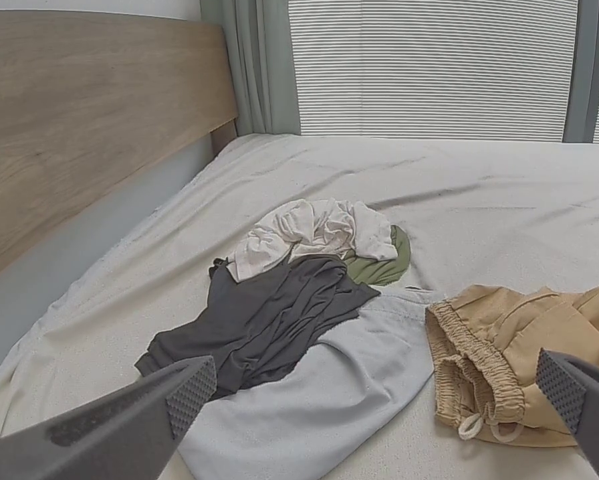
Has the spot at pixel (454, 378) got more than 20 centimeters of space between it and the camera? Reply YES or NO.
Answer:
YES
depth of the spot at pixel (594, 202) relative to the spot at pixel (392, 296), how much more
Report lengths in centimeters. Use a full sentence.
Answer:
The difference in camera distance, the spot at pixel (594, 202) minus the spot at pixel (392, 296), is 20.7 centimeters.
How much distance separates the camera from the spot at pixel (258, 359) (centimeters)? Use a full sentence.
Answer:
The distance from the camera to the spot at pixel (258, 359) is 41.4 centimeters.
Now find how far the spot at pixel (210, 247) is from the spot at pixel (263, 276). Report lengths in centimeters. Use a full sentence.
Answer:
The straight-line distance between the spot at pixel (263, 276) and the spot at pixel (210, 247) is 18.4 centimeters.
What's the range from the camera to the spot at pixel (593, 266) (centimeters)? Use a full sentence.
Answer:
The depth of the spot at pixel (593, 266) is 50.9 centimeters.
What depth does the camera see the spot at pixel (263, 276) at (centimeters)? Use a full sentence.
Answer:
The spot at pixel (263, 276) appears at a camera distance of 55.1 centimeters.
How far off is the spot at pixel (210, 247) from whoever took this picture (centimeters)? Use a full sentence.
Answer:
The depth of the spot at pixel (210, 247) is 68.7 centimeters.
